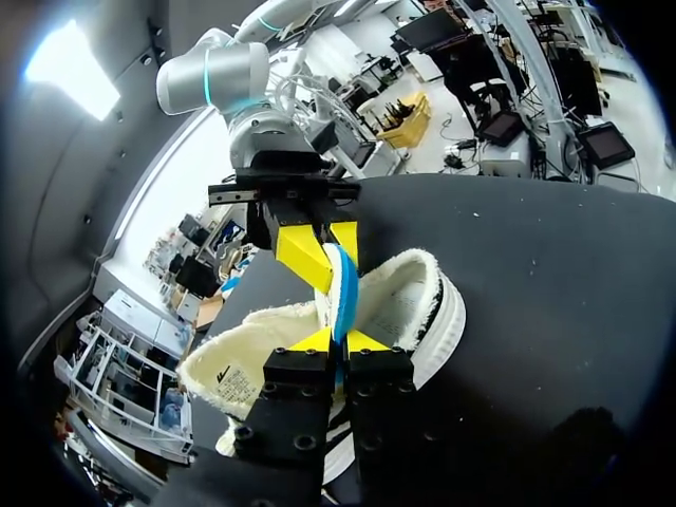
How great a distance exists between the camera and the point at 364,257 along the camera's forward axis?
258 millimetres

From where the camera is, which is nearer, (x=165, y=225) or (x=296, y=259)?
(x=296, y=259)

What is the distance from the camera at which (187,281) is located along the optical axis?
2.775 m

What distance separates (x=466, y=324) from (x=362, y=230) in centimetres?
18.7

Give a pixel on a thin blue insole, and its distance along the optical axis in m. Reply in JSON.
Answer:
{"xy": [345, 286], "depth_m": 0.102}

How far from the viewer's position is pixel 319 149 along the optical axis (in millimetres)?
1224

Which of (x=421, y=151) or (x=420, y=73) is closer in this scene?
(x=421, y=151)

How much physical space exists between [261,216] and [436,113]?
2617 mm

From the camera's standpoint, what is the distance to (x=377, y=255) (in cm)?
24.6

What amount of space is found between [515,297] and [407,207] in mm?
168

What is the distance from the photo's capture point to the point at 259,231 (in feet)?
0.684

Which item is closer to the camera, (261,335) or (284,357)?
(284,357)

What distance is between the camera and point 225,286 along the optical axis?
1.345 meters

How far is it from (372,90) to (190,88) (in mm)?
5906

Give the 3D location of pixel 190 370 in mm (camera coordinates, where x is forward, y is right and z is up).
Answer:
(86, -79, -65)

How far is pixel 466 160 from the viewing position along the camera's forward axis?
130.6 centimetres

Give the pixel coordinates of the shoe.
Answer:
(407, 301)

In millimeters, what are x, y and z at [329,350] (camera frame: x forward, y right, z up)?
(89, -5, -44)

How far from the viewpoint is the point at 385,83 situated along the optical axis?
4.535 metres
